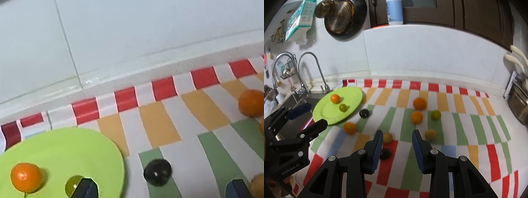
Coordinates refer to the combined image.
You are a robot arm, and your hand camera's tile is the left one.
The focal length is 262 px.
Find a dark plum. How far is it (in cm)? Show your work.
Location: (157, 171)
Edges: (143, 172), (172, 172)
Span in pixels = 172 − 143 = 29 px
Real span ≈ 3.0 cm
Distance from the camera = focal length × real span ÷ span in pixels = 262 × 3.0 ÷ 29 = 27.1 cm
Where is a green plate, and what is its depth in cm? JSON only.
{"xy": [79, 152], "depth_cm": 33.0}
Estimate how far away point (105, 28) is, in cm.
39.3
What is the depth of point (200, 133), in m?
0.340
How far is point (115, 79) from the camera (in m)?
0.428
